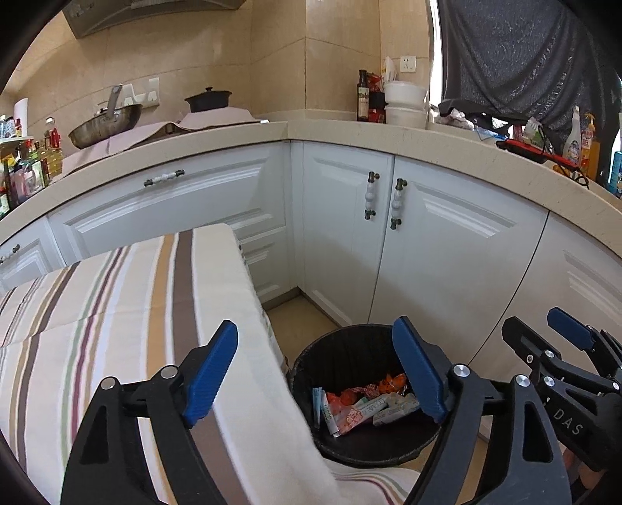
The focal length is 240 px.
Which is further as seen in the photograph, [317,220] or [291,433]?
[317,220]

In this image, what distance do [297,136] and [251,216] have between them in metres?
0.301

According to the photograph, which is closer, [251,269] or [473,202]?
[473,202]

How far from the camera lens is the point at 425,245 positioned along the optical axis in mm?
479

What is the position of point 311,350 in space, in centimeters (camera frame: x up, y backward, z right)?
(-15.6, -39.7, -0.4)

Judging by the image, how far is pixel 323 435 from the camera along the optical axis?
34.7 cm

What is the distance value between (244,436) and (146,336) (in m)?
0.152

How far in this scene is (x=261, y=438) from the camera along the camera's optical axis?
0.428ft

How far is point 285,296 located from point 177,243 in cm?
72.1

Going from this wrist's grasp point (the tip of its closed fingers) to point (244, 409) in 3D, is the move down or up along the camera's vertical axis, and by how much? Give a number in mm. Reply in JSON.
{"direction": "down", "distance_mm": 77}

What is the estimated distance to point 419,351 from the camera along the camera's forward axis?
8.4 cm

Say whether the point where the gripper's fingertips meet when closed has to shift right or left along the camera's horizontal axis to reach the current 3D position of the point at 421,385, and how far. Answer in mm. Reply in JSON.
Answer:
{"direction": "right", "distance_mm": 41}

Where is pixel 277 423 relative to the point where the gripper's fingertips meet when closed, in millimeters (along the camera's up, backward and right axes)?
(-82, -11, -26)

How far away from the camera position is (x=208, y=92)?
663 mm

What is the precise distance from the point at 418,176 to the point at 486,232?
0.575ft

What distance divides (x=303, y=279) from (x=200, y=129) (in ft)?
2.267

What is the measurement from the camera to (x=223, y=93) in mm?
701

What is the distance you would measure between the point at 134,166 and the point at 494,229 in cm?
80.8

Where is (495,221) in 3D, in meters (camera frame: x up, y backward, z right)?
(0.070, -0.332, 0.323)

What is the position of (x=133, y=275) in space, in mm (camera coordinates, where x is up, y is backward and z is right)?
(-22, -287, -275)

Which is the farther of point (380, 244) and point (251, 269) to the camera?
point (251, 269)

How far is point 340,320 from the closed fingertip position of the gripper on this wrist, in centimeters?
75.5

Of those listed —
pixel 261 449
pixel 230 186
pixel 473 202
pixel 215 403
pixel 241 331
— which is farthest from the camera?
pixel 230 186

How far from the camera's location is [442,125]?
2.474 ft

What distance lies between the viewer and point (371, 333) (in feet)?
1.435

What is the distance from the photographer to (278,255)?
0.917 metres

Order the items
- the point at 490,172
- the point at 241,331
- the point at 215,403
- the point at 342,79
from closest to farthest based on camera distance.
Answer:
the point at 215,403 → the point at 241,331 → the point at 490,172 → the point at 342,79
